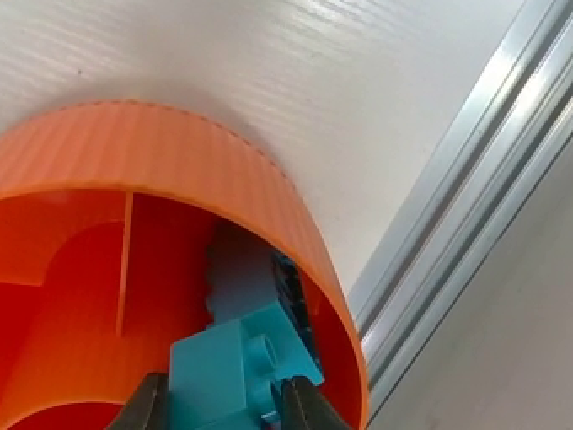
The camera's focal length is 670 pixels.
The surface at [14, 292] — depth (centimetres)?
24.3 centimetres
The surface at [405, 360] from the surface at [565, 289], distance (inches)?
3.9 inches
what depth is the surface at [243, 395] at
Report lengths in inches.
5.2 inches
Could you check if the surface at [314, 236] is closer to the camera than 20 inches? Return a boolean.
true
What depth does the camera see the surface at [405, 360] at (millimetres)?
347 millimetres
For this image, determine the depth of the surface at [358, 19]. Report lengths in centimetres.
23.6 centimetres
